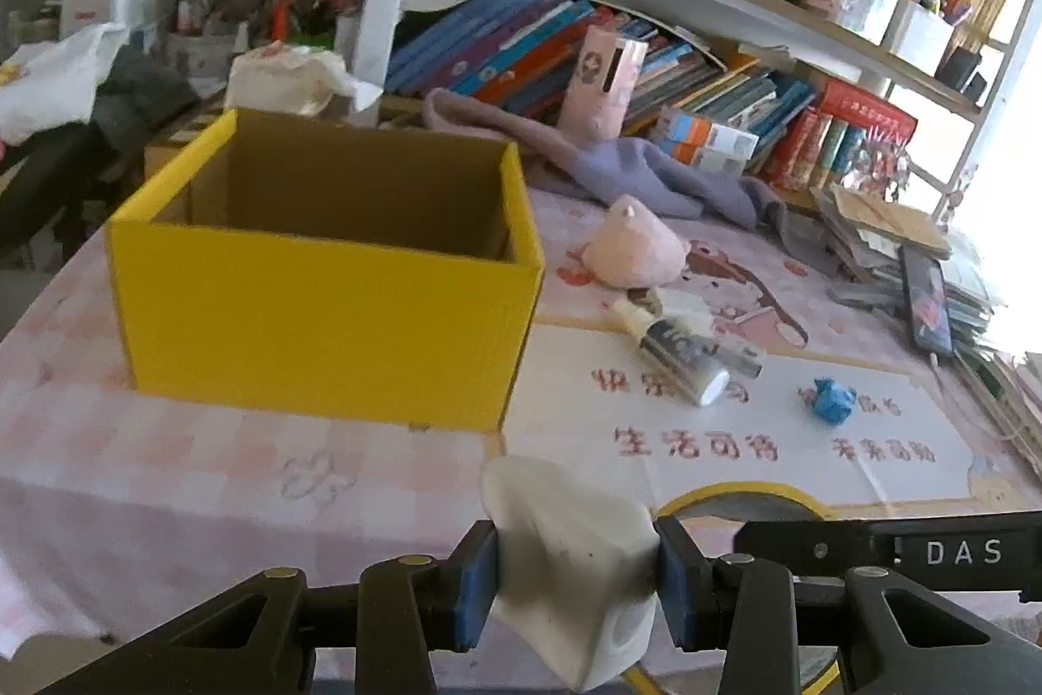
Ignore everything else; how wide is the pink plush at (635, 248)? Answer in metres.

Maybe 0.083 m.

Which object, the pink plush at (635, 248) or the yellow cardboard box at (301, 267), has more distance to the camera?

It's the pink plush.

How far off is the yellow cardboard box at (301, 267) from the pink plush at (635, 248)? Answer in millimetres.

Straight line: 323 mm.

